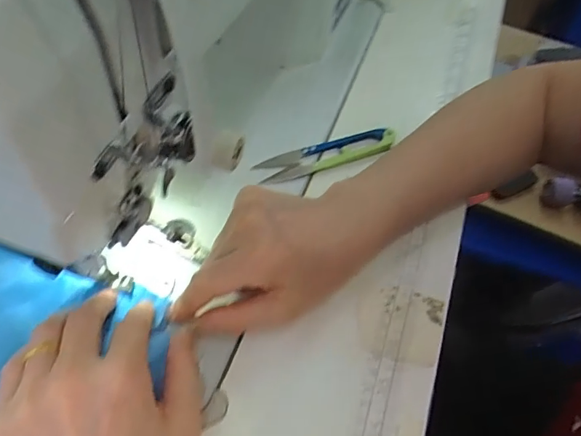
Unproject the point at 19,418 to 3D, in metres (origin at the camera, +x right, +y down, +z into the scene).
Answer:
(-0.119, 0.088, 0.211)

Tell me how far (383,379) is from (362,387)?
14 millimetres

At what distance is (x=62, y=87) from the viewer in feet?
0.499

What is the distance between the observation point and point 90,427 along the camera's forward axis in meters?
0.206

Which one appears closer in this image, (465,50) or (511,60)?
(465,50)

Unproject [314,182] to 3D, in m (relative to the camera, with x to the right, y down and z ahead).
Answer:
(0.019, -0.028, 0.376)

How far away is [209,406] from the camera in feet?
0.896

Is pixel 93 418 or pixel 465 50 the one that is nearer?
pixel 93 418

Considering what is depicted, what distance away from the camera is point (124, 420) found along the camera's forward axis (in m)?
0.213

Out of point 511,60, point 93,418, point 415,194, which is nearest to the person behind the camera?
point 93,418

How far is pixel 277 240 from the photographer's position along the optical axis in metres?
0.265

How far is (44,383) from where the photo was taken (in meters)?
0.216

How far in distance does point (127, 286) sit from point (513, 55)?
2.599ft

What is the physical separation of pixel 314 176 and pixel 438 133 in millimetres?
97

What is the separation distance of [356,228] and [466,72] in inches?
10.48

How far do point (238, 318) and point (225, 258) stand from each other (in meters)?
0.040

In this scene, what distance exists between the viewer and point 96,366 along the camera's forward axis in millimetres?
223

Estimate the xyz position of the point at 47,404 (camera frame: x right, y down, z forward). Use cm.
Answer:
(-10.6, 8.2, 20.9)

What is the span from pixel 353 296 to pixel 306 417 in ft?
0.272

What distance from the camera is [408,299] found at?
0.316 metres

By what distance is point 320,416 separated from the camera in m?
0.271

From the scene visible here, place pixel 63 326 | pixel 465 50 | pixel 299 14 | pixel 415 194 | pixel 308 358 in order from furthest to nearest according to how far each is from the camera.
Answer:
pixel 465 50, pixel 299 14, pixel 415 194, pixel 308 358, pixel 63 326
